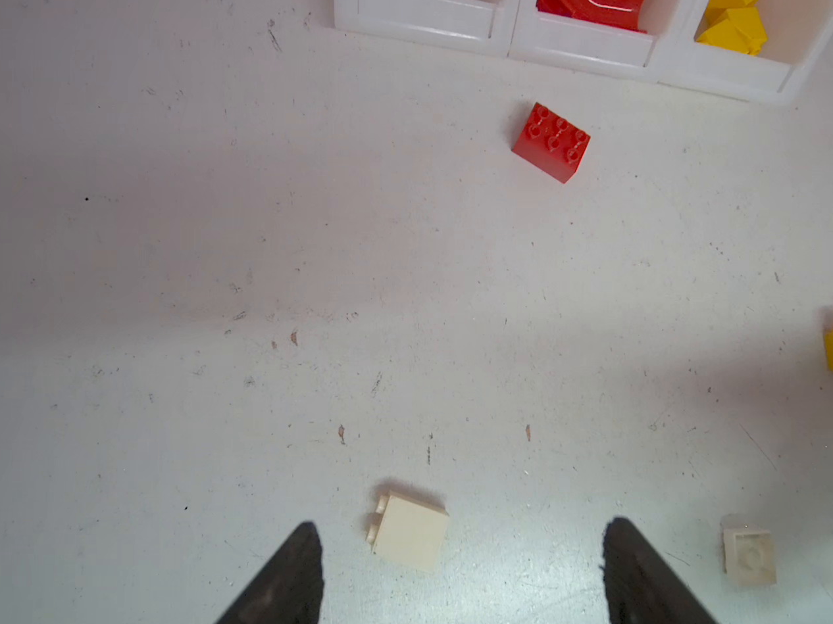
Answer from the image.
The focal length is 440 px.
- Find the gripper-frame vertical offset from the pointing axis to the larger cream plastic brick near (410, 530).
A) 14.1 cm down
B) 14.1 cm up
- A
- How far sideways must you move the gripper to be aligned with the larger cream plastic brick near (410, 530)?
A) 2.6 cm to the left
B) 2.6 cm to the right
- A
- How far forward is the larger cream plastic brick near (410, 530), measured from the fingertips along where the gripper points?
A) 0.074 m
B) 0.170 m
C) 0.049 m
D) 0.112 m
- D
